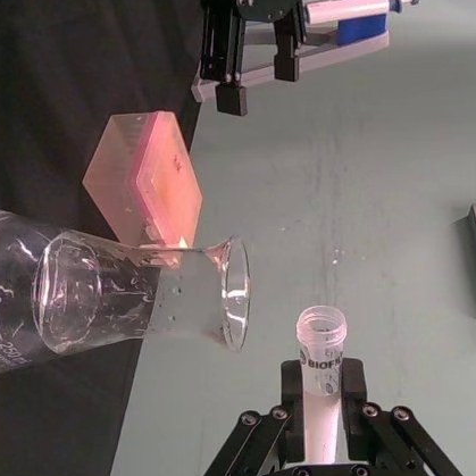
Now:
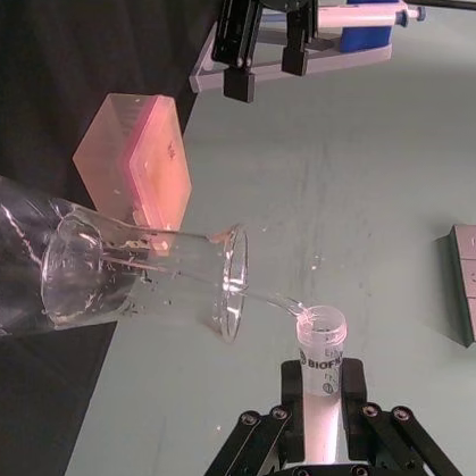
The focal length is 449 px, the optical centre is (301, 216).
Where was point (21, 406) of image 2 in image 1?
[58, 424]
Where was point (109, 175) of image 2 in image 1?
[119, 195]
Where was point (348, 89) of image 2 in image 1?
[353, 79]
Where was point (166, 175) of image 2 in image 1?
[174, 189]
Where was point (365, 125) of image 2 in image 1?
[373, 114]
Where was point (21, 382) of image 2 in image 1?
[55, 401]
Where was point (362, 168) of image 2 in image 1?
[375, 157]
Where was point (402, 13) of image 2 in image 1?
out of view
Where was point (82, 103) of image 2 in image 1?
[86, 128]
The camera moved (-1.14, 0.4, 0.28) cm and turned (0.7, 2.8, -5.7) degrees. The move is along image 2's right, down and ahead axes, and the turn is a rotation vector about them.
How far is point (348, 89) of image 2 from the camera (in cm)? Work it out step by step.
Same point in image 1: (353, 79)
Lens distortion: small
Without the rotation = (353, 79) rotated by (-0.7, -2.8, 5.7) degrees = (344, 90)
Disparity in x = 344 - 348 = -4 px, too small to triangulate
Depth: about 120.8 cm
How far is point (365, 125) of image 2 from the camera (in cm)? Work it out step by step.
Same point in image 1: (373, 114)
Lens distortion: small
Without the rotation = (373, 114) rotated by (-0.7, -2.8, 5.7) degrees = (360, 127)
Disparity in x = 360 - 365 = -5 px, too small to triangulate
Depth: about 112.9 cm
